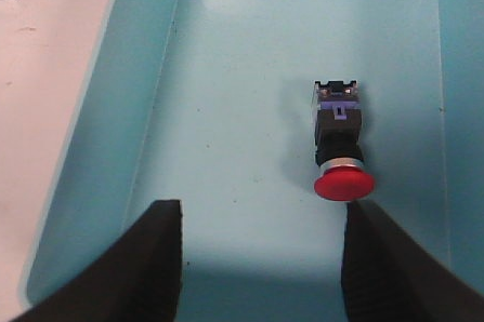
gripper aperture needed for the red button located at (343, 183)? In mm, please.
37
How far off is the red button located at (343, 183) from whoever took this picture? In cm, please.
33.3
